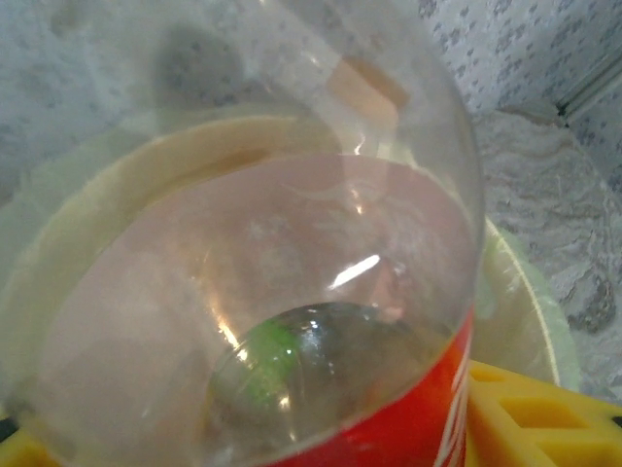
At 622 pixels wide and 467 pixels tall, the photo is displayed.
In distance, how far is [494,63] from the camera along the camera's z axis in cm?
58.3

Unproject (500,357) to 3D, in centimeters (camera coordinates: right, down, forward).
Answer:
(10.7, 7.2, 21.9)

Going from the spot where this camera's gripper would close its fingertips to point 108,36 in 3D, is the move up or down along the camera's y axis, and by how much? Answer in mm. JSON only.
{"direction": "up", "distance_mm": 208}

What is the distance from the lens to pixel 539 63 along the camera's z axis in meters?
0.627

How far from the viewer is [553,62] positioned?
0.643 meters

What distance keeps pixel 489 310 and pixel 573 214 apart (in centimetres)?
55.5

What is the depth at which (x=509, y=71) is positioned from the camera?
2.033 ft

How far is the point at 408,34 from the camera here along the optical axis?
474 millimetres

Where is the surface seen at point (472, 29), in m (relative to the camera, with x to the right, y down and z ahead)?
(0.205, -0.266, 0.491)

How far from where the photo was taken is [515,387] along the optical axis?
72 millimetres

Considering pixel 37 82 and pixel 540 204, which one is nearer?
pixel 37 82

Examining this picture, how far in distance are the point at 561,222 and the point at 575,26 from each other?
0.991 feet

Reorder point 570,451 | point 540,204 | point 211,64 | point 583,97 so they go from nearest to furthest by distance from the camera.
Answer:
point 570,451
point 211,64
point 540,204
point 583,97

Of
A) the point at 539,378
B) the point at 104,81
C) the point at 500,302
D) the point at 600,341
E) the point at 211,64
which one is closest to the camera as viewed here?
the point at 539,378

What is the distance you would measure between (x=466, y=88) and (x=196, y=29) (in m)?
0.447

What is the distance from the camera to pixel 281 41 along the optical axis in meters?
0.405

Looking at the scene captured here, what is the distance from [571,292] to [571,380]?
1.555 ft

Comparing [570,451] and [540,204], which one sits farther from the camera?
[540,204]

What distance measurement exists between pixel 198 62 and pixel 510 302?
0.360m

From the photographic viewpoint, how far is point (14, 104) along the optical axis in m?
0.357

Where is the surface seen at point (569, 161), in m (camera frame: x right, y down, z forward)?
(0.473, -0.136, 0.705)

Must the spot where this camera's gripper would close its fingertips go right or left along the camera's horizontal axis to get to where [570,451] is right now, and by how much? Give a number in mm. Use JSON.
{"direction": "right", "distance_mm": 37}

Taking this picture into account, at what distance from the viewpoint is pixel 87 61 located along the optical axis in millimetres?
345

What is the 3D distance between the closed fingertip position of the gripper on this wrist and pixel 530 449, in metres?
0.049

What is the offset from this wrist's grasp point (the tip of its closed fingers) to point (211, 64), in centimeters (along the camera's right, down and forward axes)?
(-11.1, -21.2, 30.4)

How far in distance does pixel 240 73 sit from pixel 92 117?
0.164m
